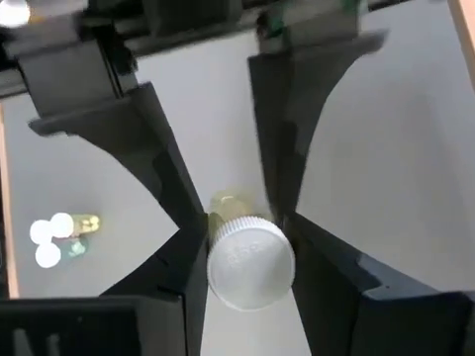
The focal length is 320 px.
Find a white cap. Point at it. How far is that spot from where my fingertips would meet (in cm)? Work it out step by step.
Where the fingertips would meet: pixel (253, 232), depth ≈ 10.9 cm
White cap: pixel (250, 237), depth ≈ 9.1 cm
Ahead = object depth − fingertip depth = 9.1 − 10.9 = -1.8 cm
Right of the fingertips ≈ -0.3 cm
Down from the fingertips ≈ -0.1 cm
Total distance = √(ahead² + right² + down²) = √((-1.8)² + (-0.3)² + (-0.1)²) = 1.8 cm
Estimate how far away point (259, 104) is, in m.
0.127
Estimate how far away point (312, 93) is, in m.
0.100
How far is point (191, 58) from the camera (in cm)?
40.5
